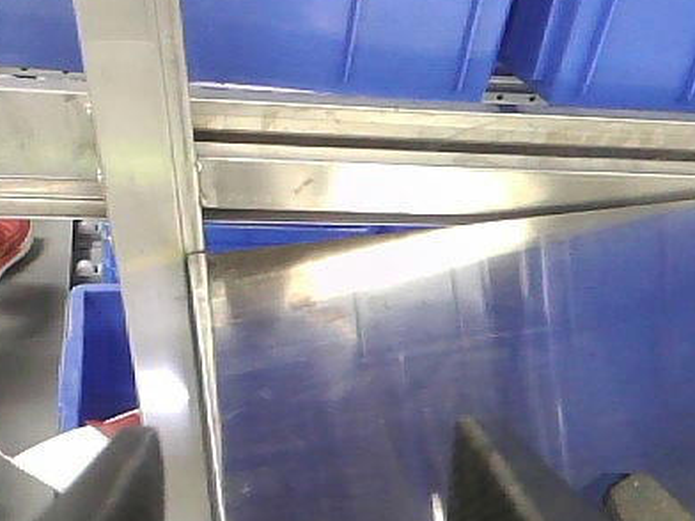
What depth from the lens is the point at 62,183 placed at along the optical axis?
0.65 m

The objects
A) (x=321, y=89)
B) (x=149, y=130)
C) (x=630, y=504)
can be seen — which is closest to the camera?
(x=630, y=504)

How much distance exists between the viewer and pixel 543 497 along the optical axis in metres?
0.09

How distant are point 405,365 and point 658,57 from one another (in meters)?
0.41

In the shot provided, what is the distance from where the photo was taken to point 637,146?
74.8 cm

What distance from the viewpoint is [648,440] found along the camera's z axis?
0.47m

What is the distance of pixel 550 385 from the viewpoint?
19.92 inches

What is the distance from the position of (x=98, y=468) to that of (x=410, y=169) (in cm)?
57.5

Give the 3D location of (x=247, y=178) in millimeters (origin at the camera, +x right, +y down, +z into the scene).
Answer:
(-73, -60, 634)

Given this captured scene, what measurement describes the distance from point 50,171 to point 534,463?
58.3cm

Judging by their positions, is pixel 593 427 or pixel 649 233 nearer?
pixel 593 427

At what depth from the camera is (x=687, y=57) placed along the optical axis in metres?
0.77

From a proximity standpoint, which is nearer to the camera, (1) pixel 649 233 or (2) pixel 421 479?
(2) pixel 421 479

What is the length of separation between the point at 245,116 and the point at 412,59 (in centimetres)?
17.0

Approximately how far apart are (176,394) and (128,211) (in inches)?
6.57

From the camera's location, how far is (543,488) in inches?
3.72

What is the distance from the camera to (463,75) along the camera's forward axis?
0.76 meters

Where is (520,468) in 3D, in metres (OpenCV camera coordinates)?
(0.019, 0.023, 0.098)

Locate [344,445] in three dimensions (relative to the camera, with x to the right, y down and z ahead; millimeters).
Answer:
(-2, 98, 461)

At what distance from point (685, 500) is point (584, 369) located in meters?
0.11

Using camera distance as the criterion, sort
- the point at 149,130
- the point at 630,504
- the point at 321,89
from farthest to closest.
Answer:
the point at 321,89, the point at 149,130, the point at 630,504

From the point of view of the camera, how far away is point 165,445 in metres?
0.65

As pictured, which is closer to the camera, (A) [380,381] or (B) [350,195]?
(A) [380,381]
